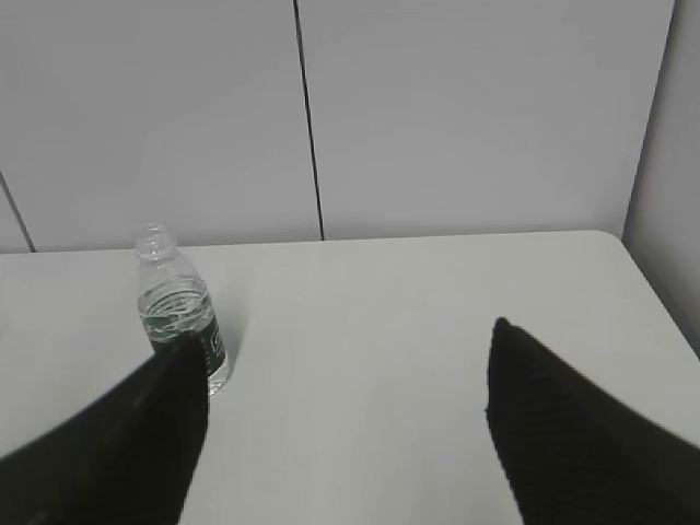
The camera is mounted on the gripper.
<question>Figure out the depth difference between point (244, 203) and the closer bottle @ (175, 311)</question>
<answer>274 millimeters</answer>
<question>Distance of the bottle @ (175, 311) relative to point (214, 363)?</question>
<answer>74 millimeters</answer>
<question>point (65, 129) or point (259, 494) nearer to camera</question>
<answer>Point (259, 494)</answer>
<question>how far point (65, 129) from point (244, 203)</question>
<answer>235 millimeters</answer>
